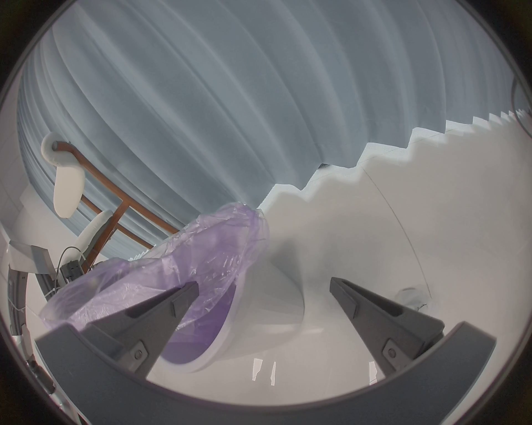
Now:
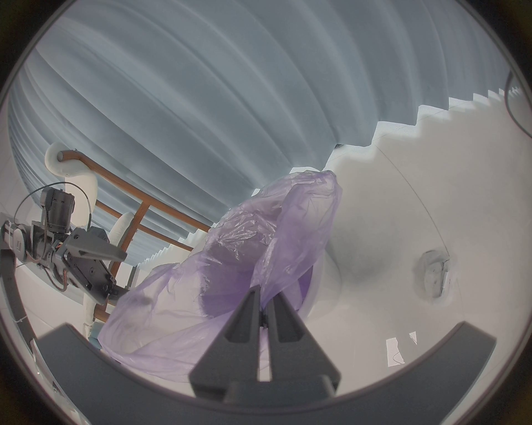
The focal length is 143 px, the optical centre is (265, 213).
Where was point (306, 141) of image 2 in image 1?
[285, 159]
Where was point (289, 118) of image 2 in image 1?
[269, 133]
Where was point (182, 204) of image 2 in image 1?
[163, 209]
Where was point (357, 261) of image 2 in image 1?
[324, 290]
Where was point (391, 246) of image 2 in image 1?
[365, 278]
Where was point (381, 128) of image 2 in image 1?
[371, 149]
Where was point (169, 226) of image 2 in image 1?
[151, 229]
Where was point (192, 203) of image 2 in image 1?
[173, 209]
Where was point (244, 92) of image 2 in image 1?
[229, 104]
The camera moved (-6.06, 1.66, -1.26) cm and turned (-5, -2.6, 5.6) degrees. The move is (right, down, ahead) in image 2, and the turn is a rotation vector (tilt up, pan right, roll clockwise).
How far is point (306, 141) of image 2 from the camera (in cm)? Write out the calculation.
Same point in image 1: (285, 159)
Lens distortion: too large to triangulate
Depth ≈ 38.3 cm
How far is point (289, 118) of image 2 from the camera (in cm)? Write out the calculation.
Same point in image 1: (269, 133)
Lens distortion: too large to triangulate
Depth ≈ 33.4 cm
